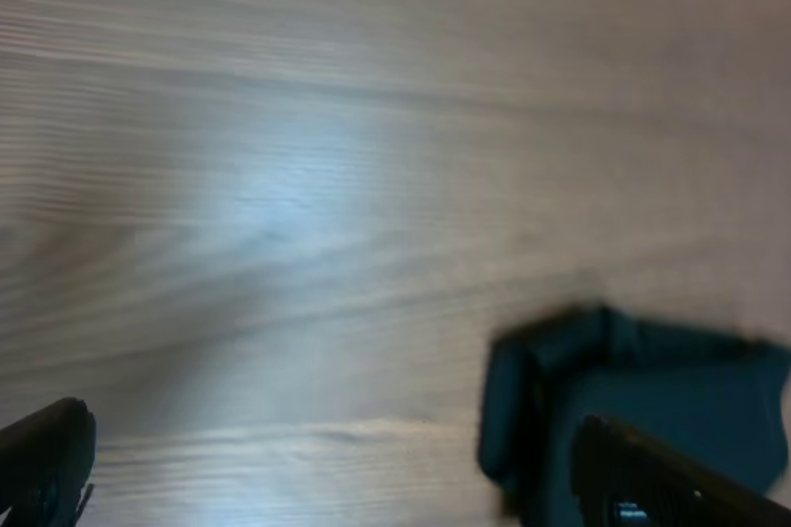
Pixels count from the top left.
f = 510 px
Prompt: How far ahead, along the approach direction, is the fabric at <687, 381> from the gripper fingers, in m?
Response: 0.189 m

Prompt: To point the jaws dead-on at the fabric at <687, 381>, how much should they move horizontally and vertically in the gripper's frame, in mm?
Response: right by 232 mm, then down by 152 mm

